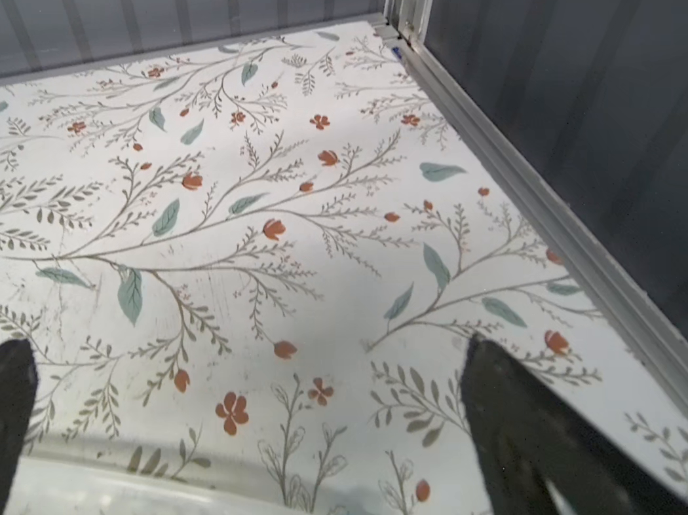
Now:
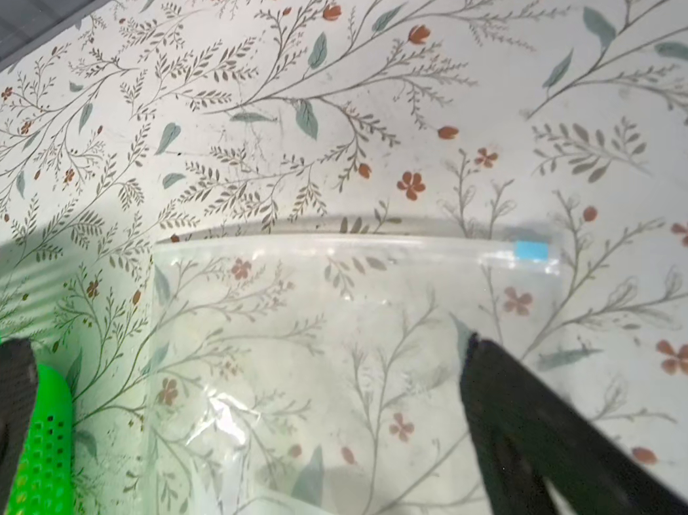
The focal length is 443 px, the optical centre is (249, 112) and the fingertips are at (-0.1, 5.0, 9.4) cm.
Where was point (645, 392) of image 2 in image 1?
out of view
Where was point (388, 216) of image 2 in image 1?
[196, 454]
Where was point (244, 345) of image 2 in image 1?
out of view
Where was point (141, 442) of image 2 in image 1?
out of view
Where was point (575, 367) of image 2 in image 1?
out of view
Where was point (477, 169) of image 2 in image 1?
[310, 405]
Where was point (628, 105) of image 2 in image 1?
[460, 357]
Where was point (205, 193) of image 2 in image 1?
out of view
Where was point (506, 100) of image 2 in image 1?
[348, 324]
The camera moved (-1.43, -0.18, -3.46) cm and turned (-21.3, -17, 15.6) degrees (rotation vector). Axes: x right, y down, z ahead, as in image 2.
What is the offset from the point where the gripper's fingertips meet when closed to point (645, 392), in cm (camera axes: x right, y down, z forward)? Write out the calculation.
In image 1: out of view, so can't triangulate
Depth by eye ≈ 19.8 cm
Right of the camera ≈ 17.8 cm
Down from the camera ≈ 11.8 cm
Offset = (right, down, depth) - fingertips = (17.8, 11.8, 19.8) - (-0.1, 5.0, 9.4) = (17.9, 6.8, 10.4) cm
Between the fingers? no
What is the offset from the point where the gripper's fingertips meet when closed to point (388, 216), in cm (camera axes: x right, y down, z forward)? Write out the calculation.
In image 1: (196, 454)
Lens distortion: small, but non-square pixels can throw off triangulation
Depth by eye ≈ 27.9 cm
Right of the camera ≈ 8.8 cm
Down from the camera ≈ 6.1 cm
Offset = (right, down, depth) - fingertips = (8.8, 6.1, 27.9) - (-0.1, 5.0, 9.4) = (8.9, 1.1, 18.5) cm
Between the fingers? no
